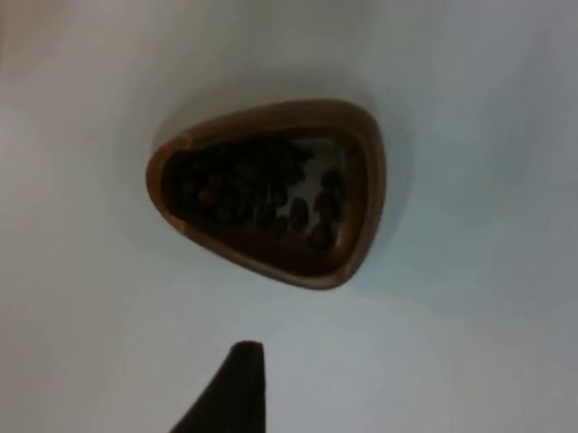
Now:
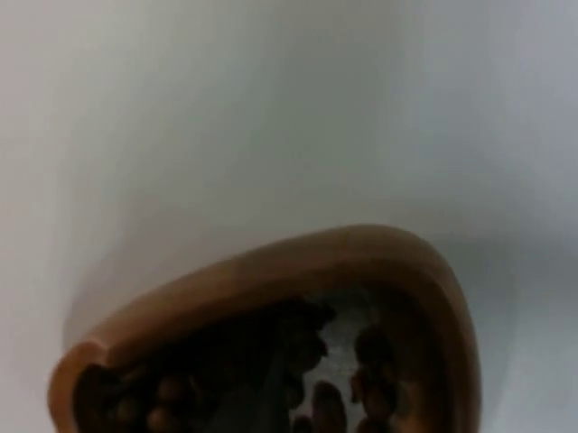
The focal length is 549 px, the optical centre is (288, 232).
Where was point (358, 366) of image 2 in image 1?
[321, 190]
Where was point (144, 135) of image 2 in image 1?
[220, 29]
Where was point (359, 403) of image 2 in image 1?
[318, 212]
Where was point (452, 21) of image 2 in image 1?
out of view
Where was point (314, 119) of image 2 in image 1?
[322, 37]
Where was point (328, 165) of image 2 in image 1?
[325, 66]
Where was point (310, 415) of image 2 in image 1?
[288, 215]
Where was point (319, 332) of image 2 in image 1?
[302, 164]
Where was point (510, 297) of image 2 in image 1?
[416, 164]
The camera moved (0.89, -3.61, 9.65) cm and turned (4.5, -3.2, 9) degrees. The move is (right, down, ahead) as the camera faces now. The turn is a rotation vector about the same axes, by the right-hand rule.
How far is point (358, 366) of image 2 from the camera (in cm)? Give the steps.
Same point in image 1: (321, 190)
Lens distortion: small
Without the rotation = (321, 190) rotated by (-4.5, 3.2, -9) degrees = (348, 226)
Shift in y = 226 - 366 = -140 px
Pixels from centre = 226 - 232 = -6 px
Depth = (focal length · move down - pixels from centre · move ahead) / shift = (549 · (-3.61) - (-6) · 9.65) / (-140) = (-1981.89 - (-57.9)) / (-140) = -1923.99 / (-140) = 13.7 cm
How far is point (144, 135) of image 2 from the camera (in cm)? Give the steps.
Same point in image 1: (220, 29)
Lens distortion: small
Without the rotation = (220, 29) rotated by (-4.5, 3.2, -9) degrees = (226, 88)
Shift in x = 226 - 144 = 82 px
Pixels from centre = 226 - 288 = -62 px
Depth = (focal length · move right - pixels from centre · move ahead) / shift = (549 · 0.89 - (-62) · 9.65) / 82 = (488.61 - (-598.3)) / 82 = 1086.91 / 82 = 13.3 cm
